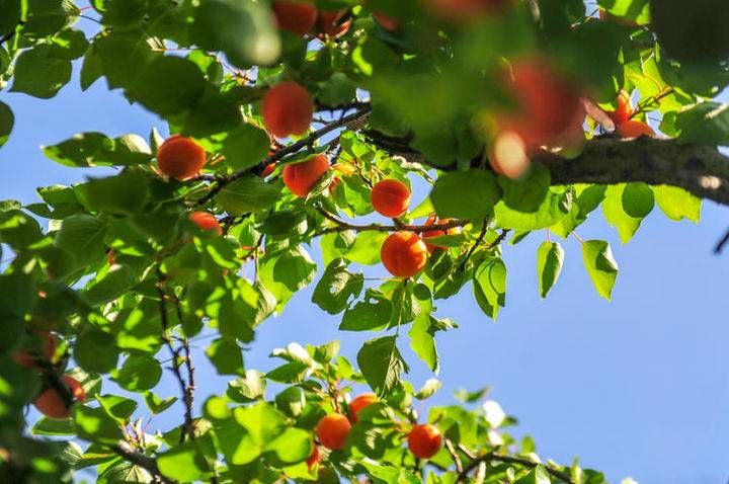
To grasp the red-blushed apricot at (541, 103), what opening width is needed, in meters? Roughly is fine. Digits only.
0.05

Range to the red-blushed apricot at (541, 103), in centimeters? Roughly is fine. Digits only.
64

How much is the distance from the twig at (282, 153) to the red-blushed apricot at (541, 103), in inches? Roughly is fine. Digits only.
16

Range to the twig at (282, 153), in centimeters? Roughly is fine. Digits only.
102

